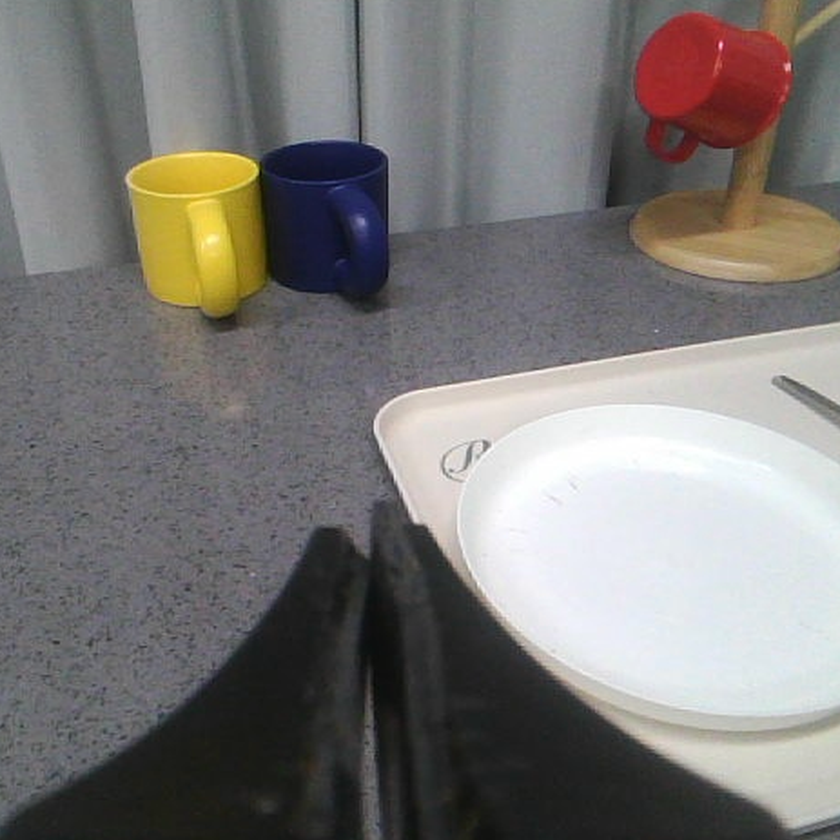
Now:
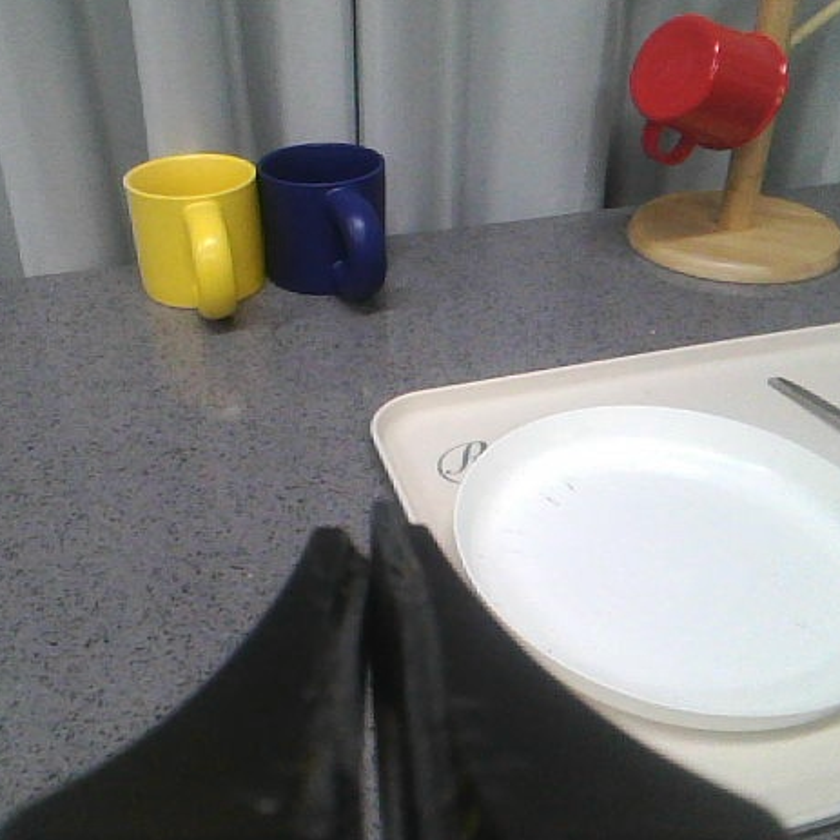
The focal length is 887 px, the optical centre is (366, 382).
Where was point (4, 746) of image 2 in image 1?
[6, 745]
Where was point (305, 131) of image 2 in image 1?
[307, 129]
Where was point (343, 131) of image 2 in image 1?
[346, 129]
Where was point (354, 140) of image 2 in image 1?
[357, 138]
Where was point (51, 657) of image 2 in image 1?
[54, 656]
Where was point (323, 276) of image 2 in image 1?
[326, 274]
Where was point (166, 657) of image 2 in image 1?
[168, 656]
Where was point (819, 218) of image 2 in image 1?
[823, 217]
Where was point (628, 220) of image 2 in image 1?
[631, 218]
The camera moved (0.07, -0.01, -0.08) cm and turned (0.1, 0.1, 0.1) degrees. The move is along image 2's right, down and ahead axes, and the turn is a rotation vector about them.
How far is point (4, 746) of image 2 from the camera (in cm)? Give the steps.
Same point in image 1: (6, 745)
Lens distortion: small
Without the rotation = (6, 745) rotated by (-0.1, -0.1, -0.1) degrees = (5, 748)
Disparity in y = 748 - 746 = 2 px, too small to triangulate
Depth by eye ≈ 32.2 cm
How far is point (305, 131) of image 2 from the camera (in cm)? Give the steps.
Same point in image 1: (307, 129)
Lens distortion: small
Without the rotation = (307, 129) rotated by (-0.1, -0.1, -0.1) degrees = (305, 131)
Disparity in x = 305 - 305 = 0 px, too small to triangulate
Depth by eye ≈ 64.7 cm
